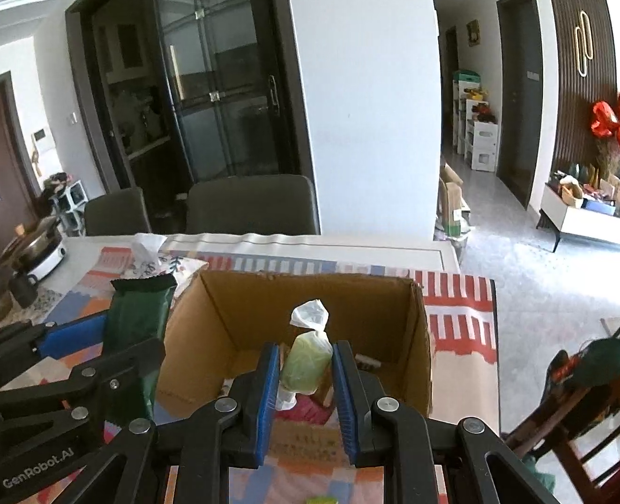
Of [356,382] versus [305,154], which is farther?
[305,154]

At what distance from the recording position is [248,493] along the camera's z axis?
0.221m

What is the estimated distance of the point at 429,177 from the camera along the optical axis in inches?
48.13

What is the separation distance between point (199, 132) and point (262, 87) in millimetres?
464

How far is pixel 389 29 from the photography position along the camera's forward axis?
88.4cm

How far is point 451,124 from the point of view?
3.625 m

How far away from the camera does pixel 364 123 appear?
115.4 cm

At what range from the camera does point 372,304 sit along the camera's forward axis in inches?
10.87

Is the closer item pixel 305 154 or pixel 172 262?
pixel 172 262

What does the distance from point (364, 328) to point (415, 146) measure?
1.099 meters

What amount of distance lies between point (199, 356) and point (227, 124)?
1.408 m

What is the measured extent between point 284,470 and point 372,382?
24.9 cm

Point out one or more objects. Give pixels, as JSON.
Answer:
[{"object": "box", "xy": [418, 329]}, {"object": "wooden chair", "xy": [605, 422]}, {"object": "pot", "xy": [35, 249]}]

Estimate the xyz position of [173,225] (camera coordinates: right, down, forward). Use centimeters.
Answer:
(-111.6, -22.9, 218.4)

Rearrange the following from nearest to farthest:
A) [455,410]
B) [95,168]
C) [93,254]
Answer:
[455,410]
[93,254]
[95,168]

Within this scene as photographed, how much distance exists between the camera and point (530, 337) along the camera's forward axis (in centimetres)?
107.6

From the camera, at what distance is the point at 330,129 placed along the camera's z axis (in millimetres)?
1205

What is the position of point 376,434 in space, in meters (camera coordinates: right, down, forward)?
(0.019, 0.050, 0.066)
